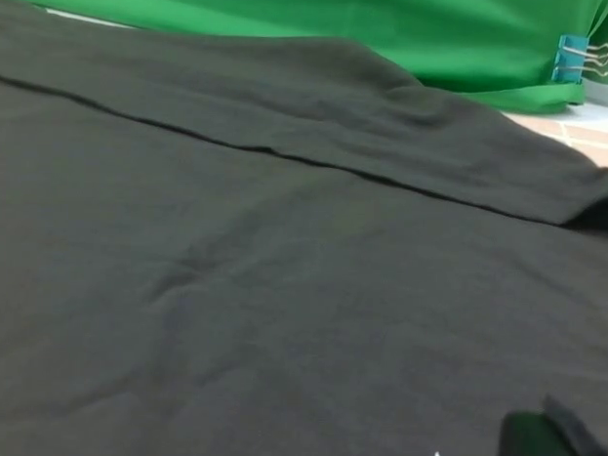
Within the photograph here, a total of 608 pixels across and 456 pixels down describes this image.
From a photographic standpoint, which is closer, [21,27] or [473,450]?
[473,450]

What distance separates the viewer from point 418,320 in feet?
1.334

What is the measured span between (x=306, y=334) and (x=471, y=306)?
3.51 inches

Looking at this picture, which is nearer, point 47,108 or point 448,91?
point 47,108

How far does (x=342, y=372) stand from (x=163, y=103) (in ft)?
0.817

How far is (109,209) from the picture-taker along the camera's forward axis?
17.20 inches

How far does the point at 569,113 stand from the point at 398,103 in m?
0.140

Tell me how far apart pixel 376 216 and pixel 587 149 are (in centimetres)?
20.3

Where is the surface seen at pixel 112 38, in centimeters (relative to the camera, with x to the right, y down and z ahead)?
(-13.2, -13.1, 61.5)

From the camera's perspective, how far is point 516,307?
43.0 cm

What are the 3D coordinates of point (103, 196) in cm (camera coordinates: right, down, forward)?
(-10.1, -1.6, 44.7)

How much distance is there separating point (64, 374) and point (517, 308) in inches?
8.49

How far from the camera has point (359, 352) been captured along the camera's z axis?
0.379m

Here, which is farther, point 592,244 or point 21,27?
point 21,27

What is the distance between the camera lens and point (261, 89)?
1.929 ft

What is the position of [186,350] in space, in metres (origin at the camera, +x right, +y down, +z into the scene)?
(-0.048, 0.050, 0.361)

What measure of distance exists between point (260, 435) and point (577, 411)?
13.7 centimetres

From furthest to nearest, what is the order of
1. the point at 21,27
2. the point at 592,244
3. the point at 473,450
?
1. the point at 21,27
2. the point at 592,244
3. the point at 473,450

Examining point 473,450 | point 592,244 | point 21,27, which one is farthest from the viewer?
point 21,27

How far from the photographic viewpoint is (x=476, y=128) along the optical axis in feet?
1.949

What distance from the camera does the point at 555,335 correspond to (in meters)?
0.416

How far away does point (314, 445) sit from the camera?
328 mm

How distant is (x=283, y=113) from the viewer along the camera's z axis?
1.866 ft
